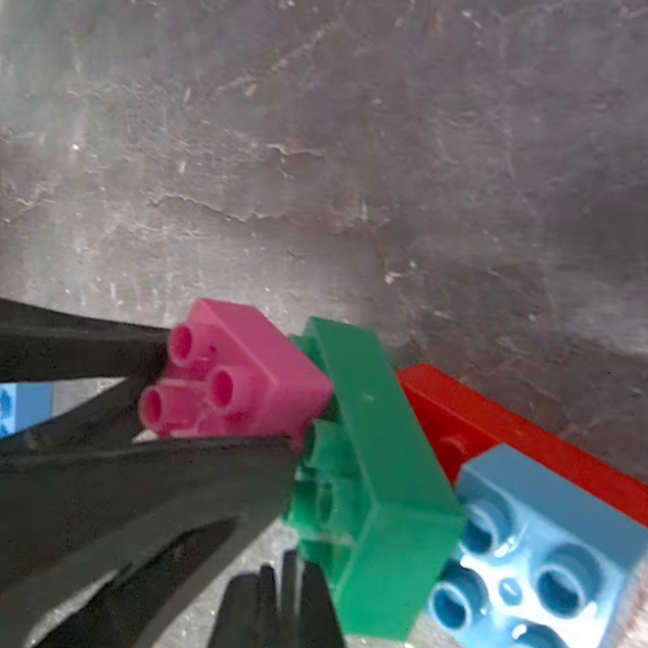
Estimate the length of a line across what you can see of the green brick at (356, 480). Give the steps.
Actual size: about 3.2 cm
Opposite edges: (287, 514), (429, 445)
Size in pixels = sqrt((429 - 287)^2 + (514 - 445)^2) = 158 px
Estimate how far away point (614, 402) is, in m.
0.14
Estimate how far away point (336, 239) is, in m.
0.20
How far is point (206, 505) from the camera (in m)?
0.12
